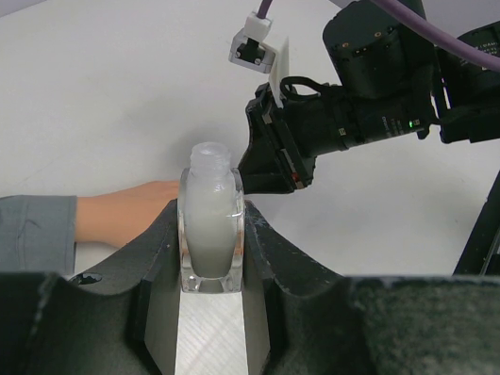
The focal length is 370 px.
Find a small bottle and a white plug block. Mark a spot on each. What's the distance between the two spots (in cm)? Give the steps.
Small bottle: at (210, 193), depth ≈ 11.6 cm
White plug block: at (257, 28), depth ≈ 29.6 cm
Difference in the image plane ≈ 12.4 cm
Depth difference = 29.6 - 11.6 = 18.0 cm
Straight-line distance = sqrt(difference in the image plane^2 + depth difference^2) = sqrt(12.4^2 + 18.0^2) = 21.9 cm
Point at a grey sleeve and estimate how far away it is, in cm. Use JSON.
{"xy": [13, 233], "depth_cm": 33.3}
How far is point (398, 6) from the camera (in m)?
0.198
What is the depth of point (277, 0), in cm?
71.2
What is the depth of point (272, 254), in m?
0.093
